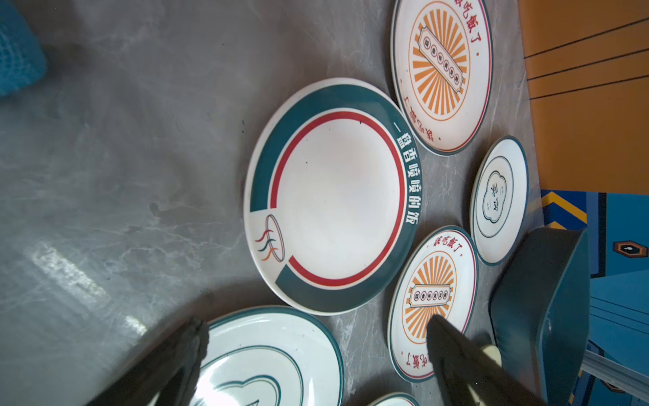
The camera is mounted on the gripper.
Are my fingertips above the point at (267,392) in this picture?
Yes.

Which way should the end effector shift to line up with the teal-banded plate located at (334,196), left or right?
Right.

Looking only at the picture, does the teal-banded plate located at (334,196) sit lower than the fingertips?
No.

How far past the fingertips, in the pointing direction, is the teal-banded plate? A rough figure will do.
Approximately 12 cm.

